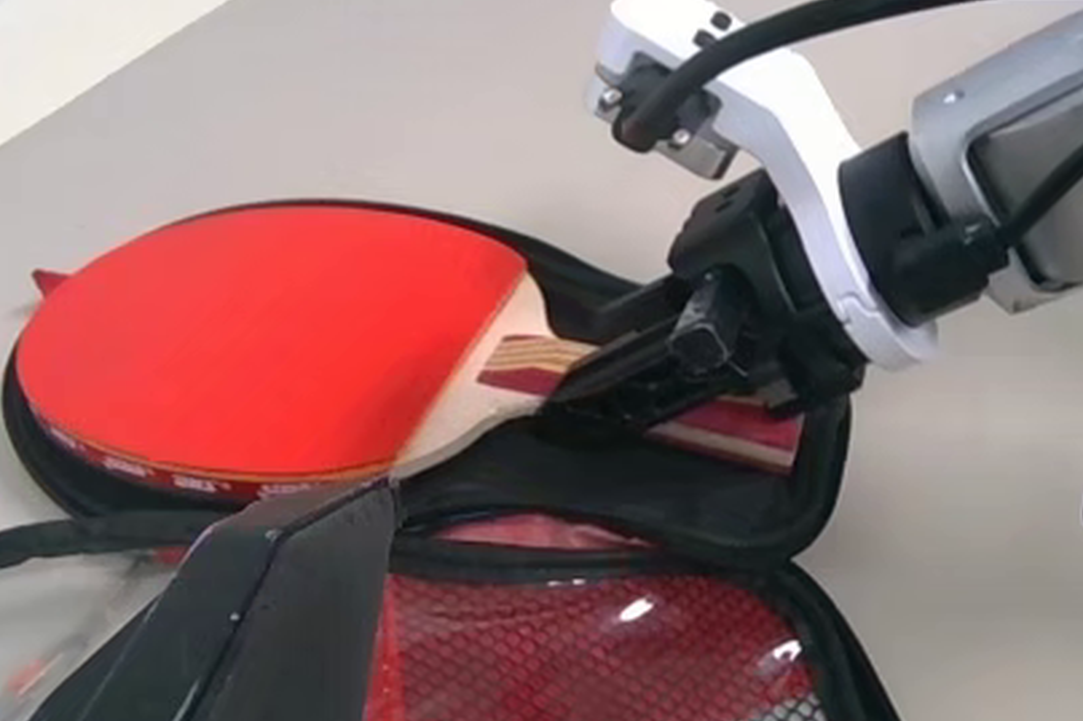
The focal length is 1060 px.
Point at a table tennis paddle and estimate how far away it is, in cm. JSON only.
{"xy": [247, 352], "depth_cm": 33.8}
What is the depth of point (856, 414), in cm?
35.8
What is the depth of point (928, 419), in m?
0.357
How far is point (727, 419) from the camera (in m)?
0.317
